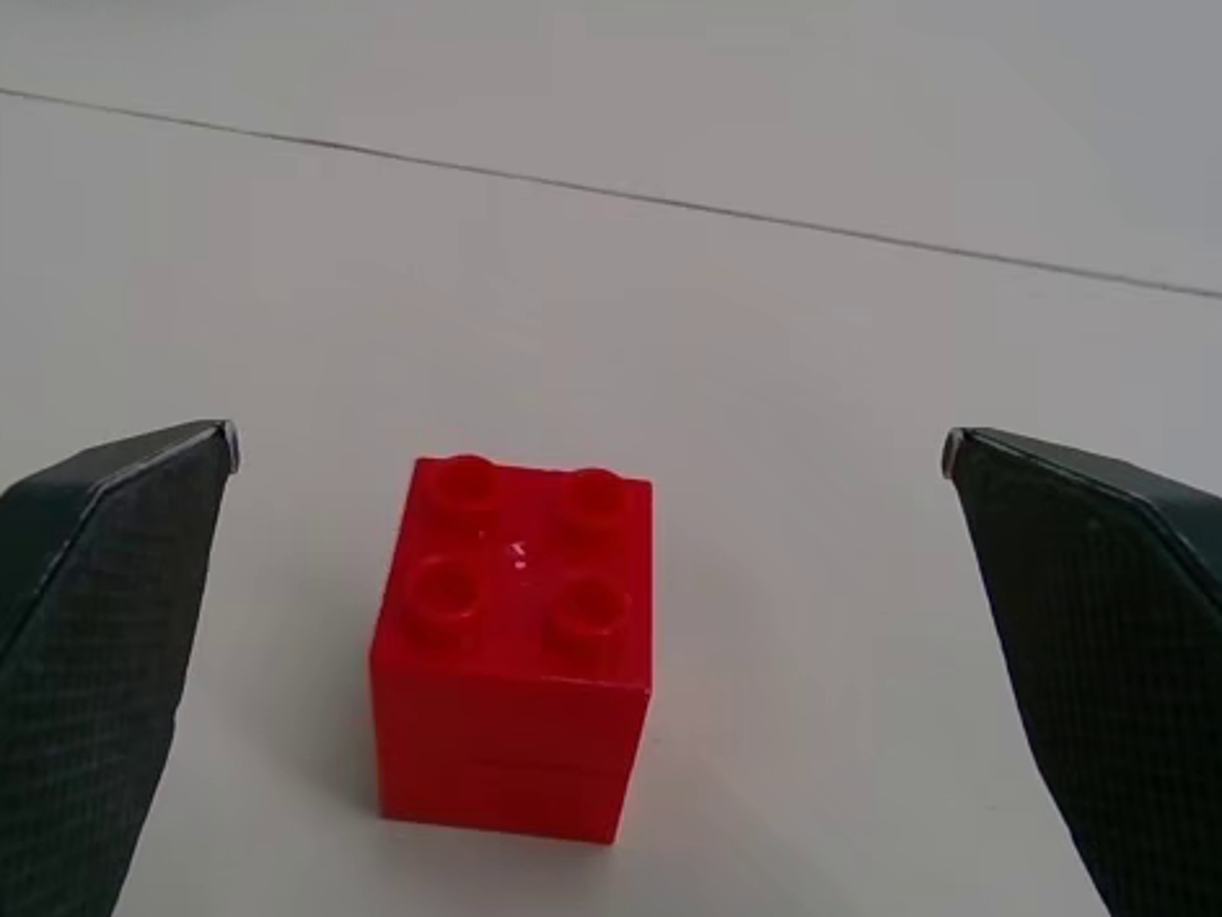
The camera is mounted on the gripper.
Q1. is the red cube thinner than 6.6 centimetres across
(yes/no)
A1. yes

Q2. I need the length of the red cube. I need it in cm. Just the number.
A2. 4.5

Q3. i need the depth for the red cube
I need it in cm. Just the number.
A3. 11.3

